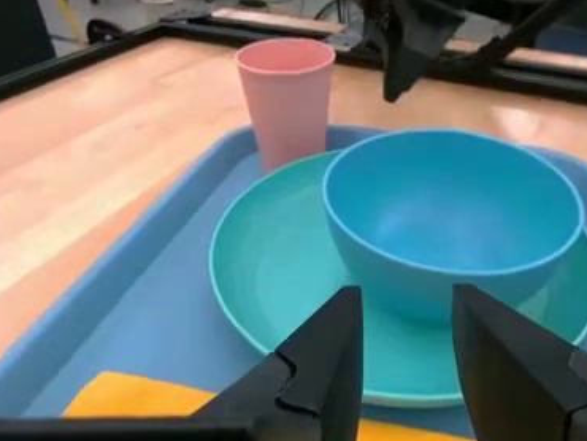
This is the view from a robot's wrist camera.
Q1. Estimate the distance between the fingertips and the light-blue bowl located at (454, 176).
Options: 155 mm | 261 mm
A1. 261 mm

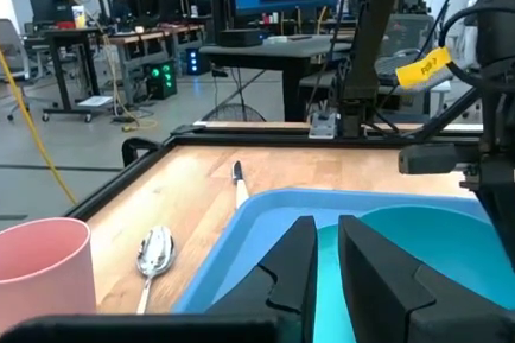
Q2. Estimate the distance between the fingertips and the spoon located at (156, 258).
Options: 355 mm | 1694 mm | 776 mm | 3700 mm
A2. 355 mm

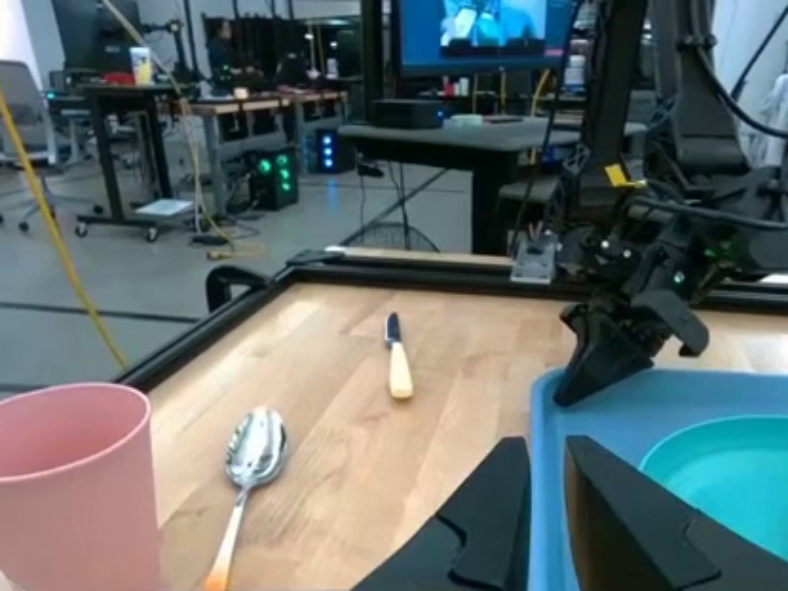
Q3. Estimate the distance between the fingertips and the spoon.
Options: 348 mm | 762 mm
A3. 348 mm

